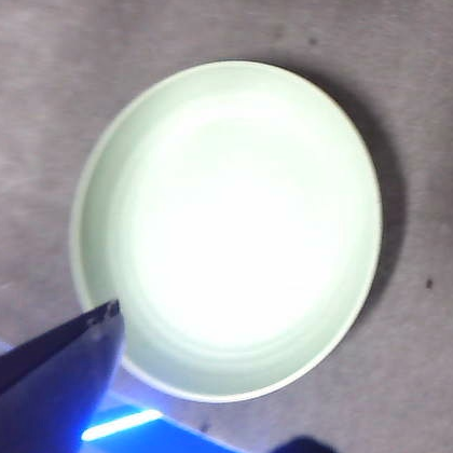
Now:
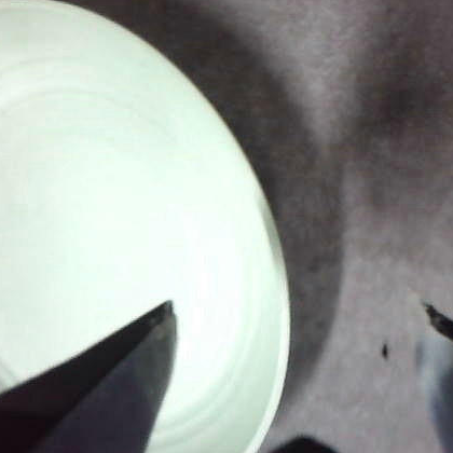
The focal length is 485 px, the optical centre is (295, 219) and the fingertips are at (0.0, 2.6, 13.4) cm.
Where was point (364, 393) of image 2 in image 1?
[412, 313]
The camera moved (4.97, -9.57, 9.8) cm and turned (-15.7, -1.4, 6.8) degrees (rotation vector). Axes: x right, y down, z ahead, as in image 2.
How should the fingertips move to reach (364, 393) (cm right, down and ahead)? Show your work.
Match in image 1: (412, 313)
Lens distortion: small
Corrected for the turn = (412, 313) rotated by (15.7, 1.4, -6.8) degrees = (426, 164)
Disparity in y = 164 - 393 = -229 px
Pixels from centre = 164 - 219 = -55 px
Depth = (focal length · move down - pixels from centre · move ahead) / disparity = (485 · (-9.57) - (-55) · 9.8) / (-229) = (-4641.45 - (-539)) / (-229) = -4102.45 / (-229) = 17.9 cm
Right of the camera = (x - centre x) · depth / focal length = (364 - 295) · 17.9 / 485 = 2.5 cm
Down from the camera = (y - centre y) · depth / focal length = (393 - 219) · 17.9 / 485 = 6.4 cm
From the fingertips = (right, down, depth) - fingertips = (2.5, 6.4, 17.9) - (0.0, 2.6, 13.4) = (2.5, 3.8, 4.5) cm
Between the fingers? no
